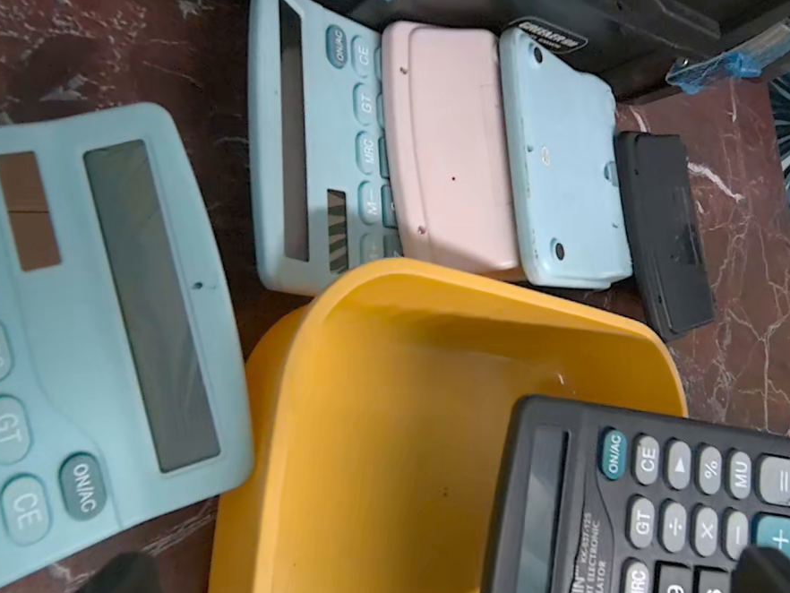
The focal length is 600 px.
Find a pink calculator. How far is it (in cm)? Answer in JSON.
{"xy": [449, 166], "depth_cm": 28.4}
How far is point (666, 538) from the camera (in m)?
0.227
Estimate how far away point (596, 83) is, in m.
0.357
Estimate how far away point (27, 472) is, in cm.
17.1
